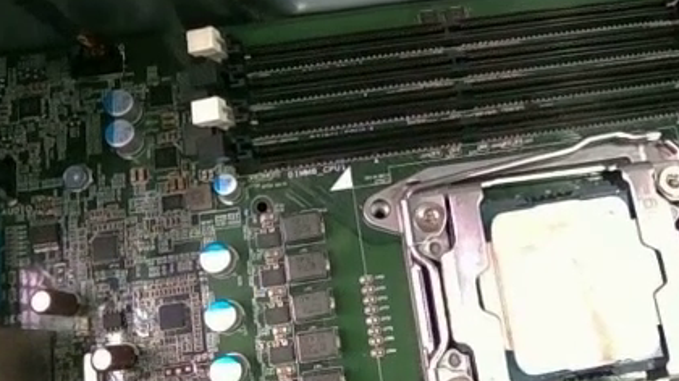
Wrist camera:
Prompt: What's the grasp width for the cpu? [inches] Digits only.
Response: 1.7

Prompt: What's the range from the camera to the cpu? [inches] Digits only.
Response: 6.6

Prompt: Work out how far the motherboard is from the camera's viewpoint. [inches] Digits only.
Response: 6.8

